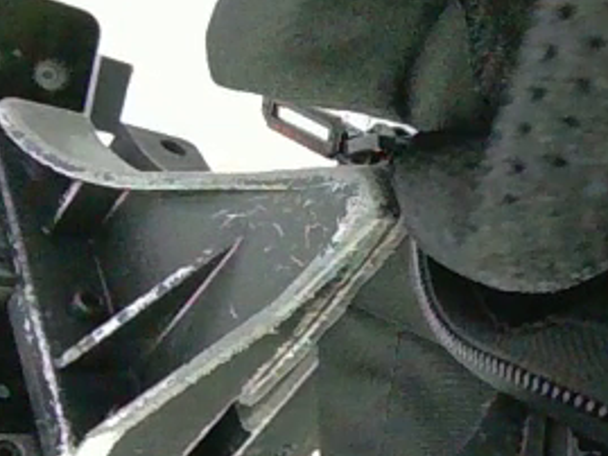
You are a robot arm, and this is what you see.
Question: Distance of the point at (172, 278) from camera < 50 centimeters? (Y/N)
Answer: Y

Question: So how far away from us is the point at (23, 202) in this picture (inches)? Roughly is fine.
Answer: 10

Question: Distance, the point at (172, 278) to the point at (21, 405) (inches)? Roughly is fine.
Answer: 2

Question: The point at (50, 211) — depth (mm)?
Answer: 241

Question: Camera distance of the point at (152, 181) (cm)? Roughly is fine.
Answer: 22

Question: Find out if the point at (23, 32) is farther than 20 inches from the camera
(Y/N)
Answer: N

